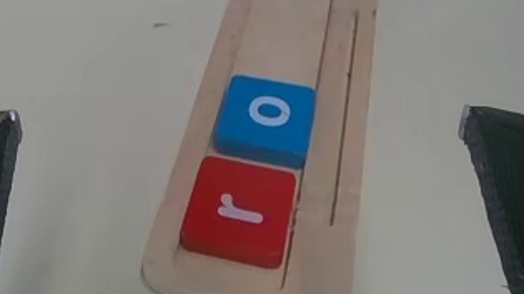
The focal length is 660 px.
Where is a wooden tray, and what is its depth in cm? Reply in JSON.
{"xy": [300, 17], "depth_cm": 25.4}
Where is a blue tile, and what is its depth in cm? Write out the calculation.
Position in the image: (266, 117)
Endpoints: (222, 112), (310, 129)
Apparent size = sqrt((310 - 222)**2 + (129 - 112)**2) = 90 px
Real size ~ 2.8 cm
Distance = focal length * real size / apparent size = 660 * 2.8 / 90 = 20.5 cm
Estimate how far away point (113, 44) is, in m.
0.245
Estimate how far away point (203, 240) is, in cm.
18.2
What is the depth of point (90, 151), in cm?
21.1
